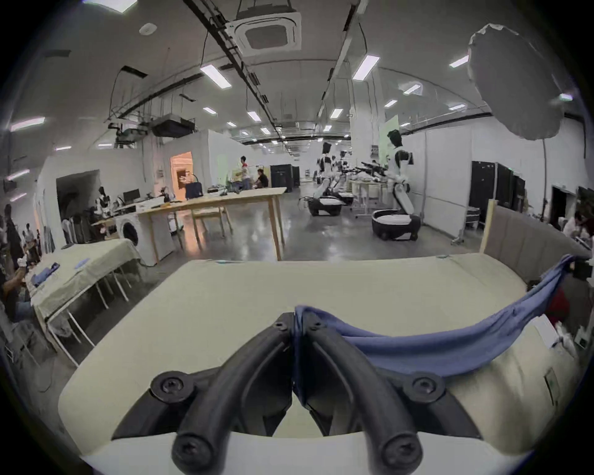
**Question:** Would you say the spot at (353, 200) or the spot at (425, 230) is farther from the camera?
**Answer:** The spot at (353, 200) is the more distant one.

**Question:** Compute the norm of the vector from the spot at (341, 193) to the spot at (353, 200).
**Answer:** Somewhere around 0.38 meters.

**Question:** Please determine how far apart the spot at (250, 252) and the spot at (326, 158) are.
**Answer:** The distance is about 2.33 meters.

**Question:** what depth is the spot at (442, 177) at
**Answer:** Approximately 2.10 meters.

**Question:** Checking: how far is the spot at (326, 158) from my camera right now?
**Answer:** The camera is 3.19 meters from the spot at (326, 158).

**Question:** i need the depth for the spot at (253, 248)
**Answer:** About 2.29 meters.

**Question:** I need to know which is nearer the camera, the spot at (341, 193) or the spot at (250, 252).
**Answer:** Closer: the spot at (250, 252)

